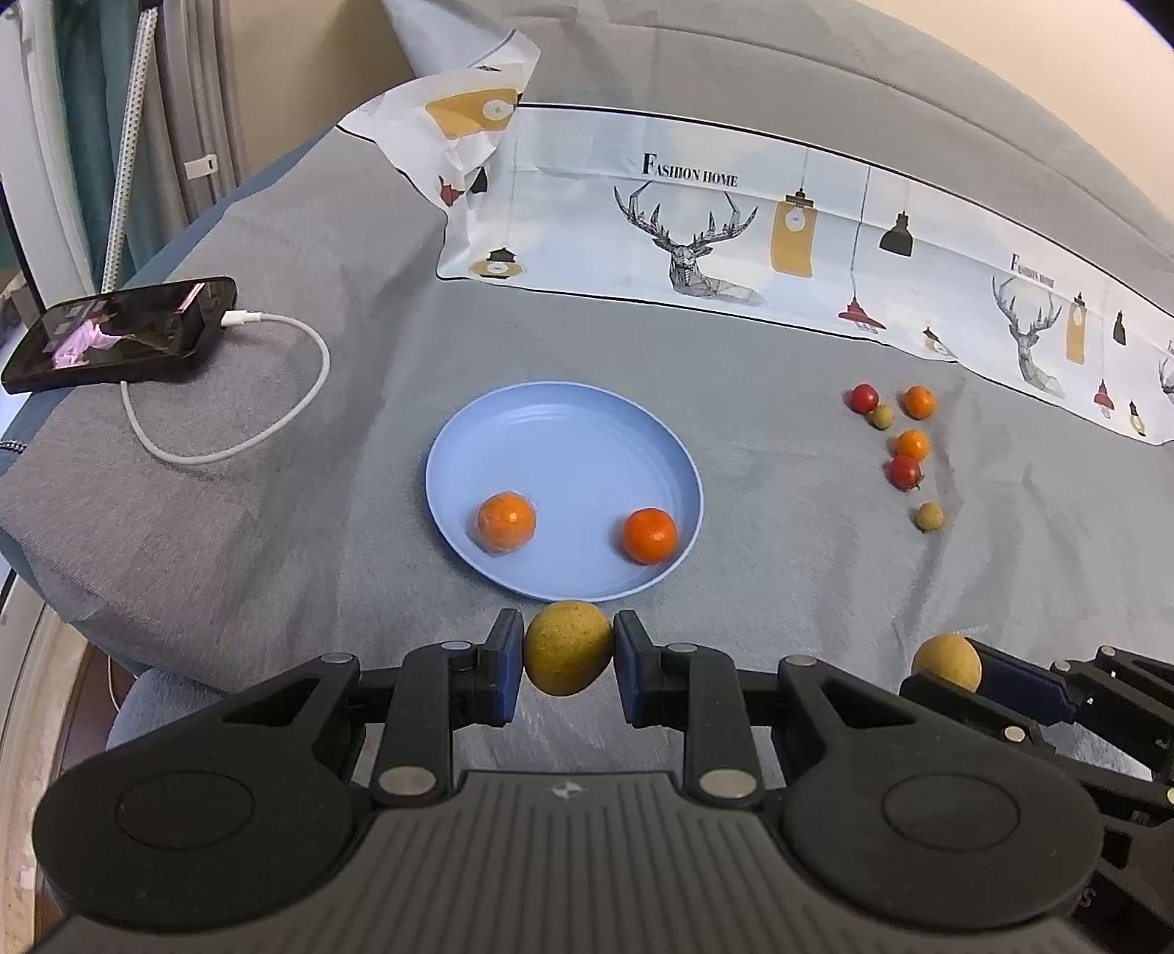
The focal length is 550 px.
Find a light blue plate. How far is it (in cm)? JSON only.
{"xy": [558, 434], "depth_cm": 42.8}
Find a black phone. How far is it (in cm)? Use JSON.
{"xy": [118, 335], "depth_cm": 21.2}
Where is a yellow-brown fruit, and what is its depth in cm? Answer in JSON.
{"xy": [567, 648], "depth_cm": 12.9}
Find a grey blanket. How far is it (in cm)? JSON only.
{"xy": [353, 456], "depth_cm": 38.1}
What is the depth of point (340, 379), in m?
0.34
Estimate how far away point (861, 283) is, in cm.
66.1
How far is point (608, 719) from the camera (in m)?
0.30
